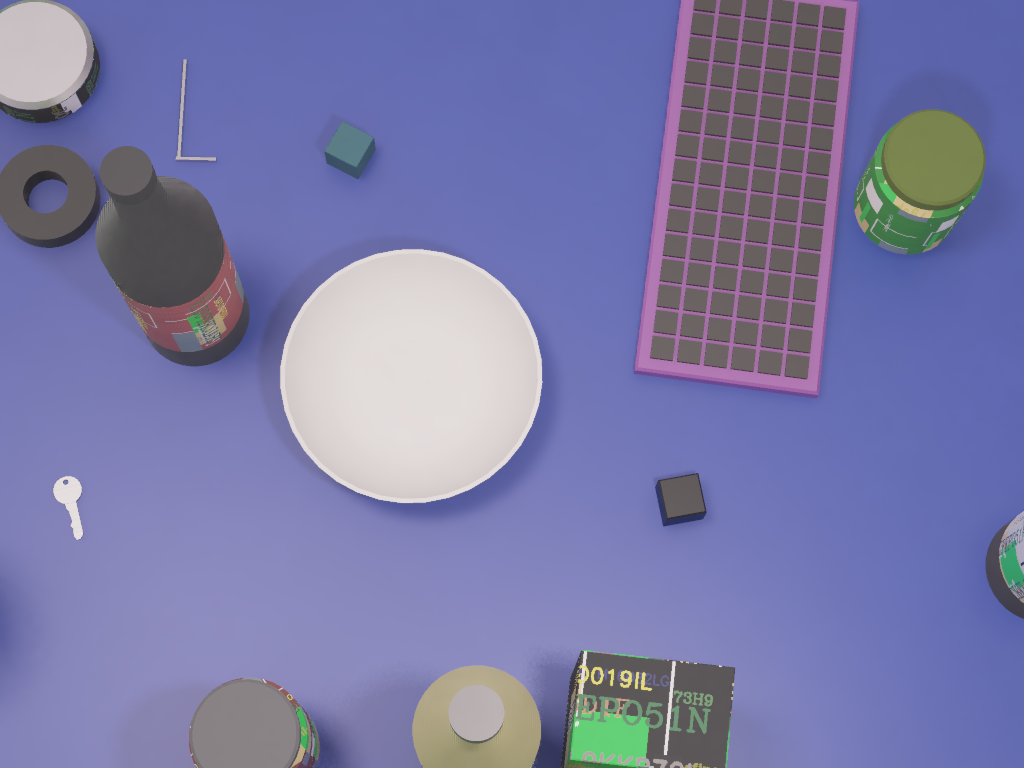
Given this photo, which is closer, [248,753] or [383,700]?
[248,753]

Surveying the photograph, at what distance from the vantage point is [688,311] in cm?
147.0

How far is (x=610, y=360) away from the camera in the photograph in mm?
1475

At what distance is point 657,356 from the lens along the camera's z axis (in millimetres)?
1458

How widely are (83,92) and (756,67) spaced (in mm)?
487

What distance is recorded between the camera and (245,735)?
1279 mm

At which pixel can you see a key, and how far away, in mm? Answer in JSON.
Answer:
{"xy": [70, 501], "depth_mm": 1441}

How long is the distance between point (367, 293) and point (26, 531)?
0.943 ft

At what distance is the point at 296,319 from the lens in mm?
1425

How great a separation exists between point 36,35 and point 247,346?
0.271 meters

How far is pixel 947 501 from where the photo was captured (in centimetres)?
145.4

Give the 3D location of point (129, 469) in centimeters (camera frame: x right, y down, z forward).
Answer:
(-26.7, 6.0, 145.1)

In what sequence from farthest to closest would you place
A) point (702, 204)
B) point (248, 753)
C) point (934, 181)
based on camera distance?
point (702, 204) → point (934, 181) → point (248, 753)

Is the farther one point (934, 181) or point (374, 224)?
point (374, 224)

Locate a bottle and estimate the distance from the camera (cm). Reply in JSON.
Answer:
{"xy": [476, 721], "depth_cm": 111.4}

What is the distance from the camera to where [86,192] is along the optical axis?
147.9cm

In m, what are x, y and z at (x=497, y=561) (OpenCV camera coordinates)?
(-0.010, 0.123, 1.439)

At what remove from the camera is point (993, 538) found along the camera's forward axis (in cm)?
144.3

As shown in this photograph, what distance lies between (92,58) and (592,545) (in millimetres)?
498
